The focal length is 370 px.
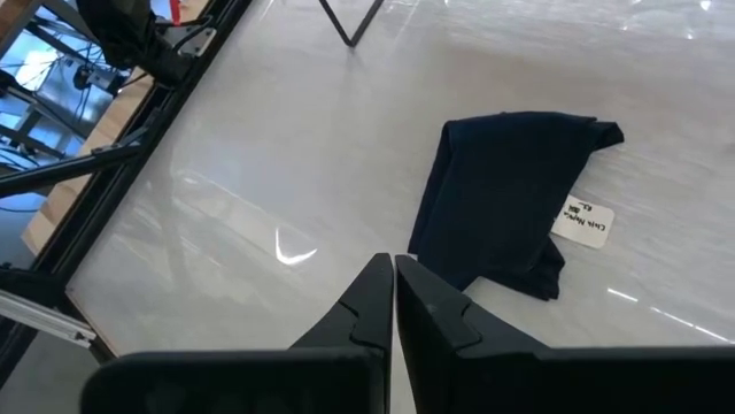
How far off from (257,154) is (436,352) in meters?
0.449

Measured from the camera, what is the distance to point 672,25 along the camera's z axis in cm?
33.4

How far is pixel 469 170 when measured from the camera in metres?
0.312

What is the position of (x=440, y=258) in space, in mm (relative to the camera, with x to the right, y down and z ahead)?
(63, 43, 313)

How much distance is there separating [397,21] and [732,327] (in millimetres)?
433

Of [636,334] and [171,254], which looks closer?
[636,334]

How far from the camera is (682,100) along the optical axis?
0.309m

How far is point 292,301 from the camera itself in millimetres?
389

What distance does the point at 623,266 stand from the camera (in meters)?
0.286

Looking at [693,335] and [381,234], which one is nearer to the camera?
[693,335]

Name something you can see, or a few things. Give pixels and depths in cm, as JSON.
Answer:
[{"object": "dark navy cloth", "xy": [505, 196], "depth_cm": 30.3}, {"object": "white label", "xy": [585, 222], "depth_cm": 30.4}]

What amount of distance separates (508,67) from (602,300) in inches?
9.47

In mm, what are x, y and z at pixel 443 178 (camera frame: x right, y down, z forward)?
(68, -24, 321)

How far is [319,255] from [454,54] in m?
0.266

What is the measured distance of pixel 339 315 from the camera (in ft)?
0.226

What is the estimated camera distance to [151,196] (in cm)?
53.9

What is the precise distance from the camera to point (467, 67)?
0.403m

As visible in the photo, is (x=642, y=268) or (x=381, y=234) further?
(x=381, y=234)
